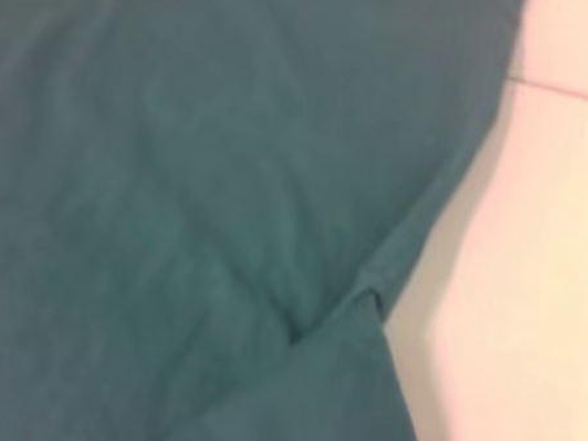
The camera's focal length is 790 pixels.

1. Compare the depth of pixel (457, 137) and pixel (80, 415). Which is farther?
Pixel (457, 137), I'd say.
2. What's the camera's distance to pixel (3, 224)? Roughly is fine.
Its depth is about 28 centimetres.
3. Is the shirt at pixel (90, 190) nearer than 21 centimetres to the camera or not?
no
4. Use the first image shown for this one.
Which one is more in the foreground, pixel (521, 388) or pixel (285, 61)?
pixel (521, 388)
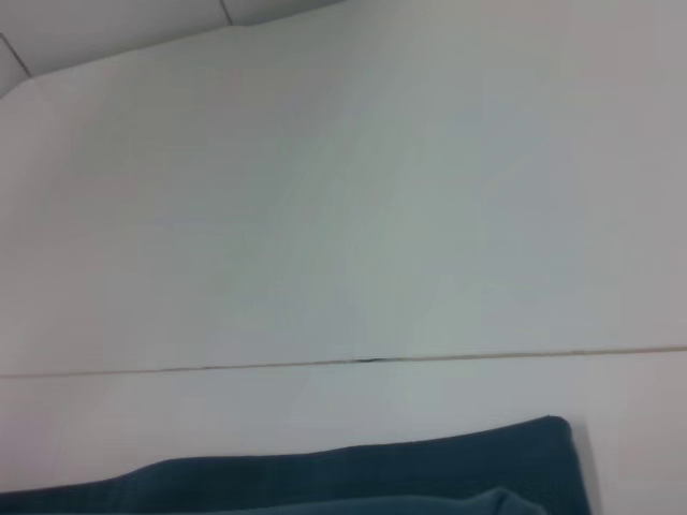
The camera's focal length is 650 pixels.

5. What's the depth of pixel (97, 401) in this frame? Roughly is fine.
Close to 43 centimetres.
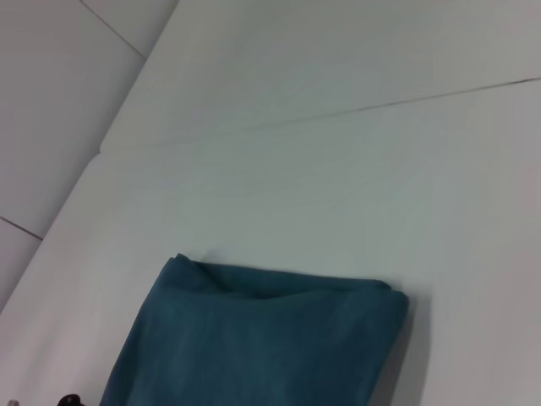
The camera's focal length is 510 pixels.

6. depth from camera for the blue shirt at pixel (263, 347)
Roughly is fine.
It's roughly 36 centimetres from the lens.
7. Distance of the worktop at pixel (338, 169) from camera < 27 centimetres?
no
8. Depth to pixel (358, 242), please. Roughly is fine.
Roughly 41 centimetres.
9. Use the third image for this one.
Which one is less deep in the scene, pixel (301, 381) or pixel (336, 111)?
Pixel (301, 381) is nearer the lens.
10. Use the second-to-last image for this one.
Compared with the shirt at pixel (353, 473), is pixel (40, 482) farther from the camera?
yes
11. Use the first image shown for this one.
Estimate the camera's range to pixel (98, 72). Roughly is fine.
Depth: 32 centimetres.
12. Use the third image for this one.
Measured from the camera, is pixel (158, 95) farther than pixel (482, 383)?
yes
